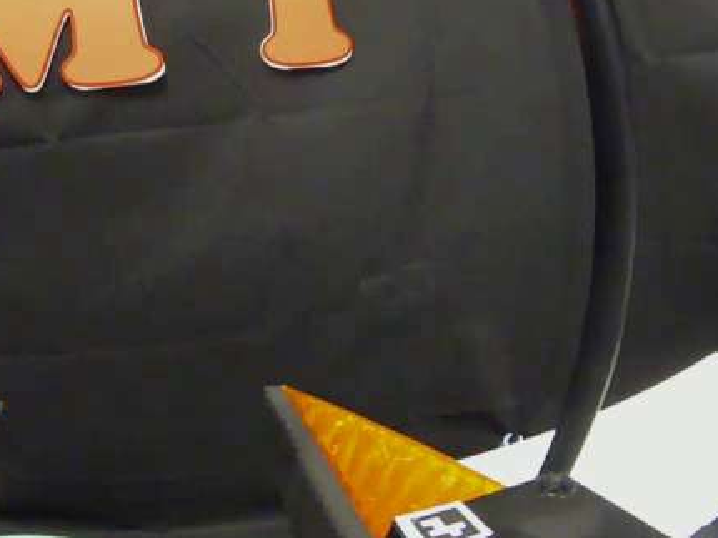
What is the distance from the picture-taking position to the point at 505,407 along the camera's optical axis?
1237 millimetres

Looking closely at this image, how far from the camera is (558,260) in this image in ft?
3.90

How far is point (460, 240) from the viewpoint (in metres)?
1.04

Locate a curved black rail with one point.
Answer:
(612,69)

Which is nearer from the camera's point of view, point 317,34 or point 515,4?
point 317,34

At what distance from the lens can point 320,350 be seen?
98.3cm

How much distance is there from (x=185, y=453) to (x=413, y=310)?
52.4 cm

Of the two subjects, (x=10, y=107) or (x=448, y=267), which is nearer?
(x=10, y=107)

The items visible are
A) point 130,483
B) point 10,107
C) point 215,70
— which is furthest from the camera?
point 130,483

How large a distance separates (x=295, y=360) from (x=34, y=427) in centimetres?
49.3

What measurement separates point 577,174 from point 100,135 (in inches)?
39.52

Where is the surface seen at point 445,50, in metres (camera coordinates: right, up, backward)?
(0.194, 0.437, -0.934)

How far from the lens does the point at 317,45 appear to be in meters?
0.83

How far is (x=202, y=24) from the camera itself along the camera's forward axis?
0.73 m

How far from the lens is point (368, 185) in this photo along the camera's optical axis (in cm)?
93.0

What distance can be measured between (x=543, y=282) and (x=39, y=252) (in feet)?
3.39

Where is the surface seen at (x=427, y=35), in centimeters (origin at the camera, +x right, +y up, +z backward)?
(16.0, 46.3, -91.1)

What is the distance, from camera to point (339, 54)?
0.85 meters
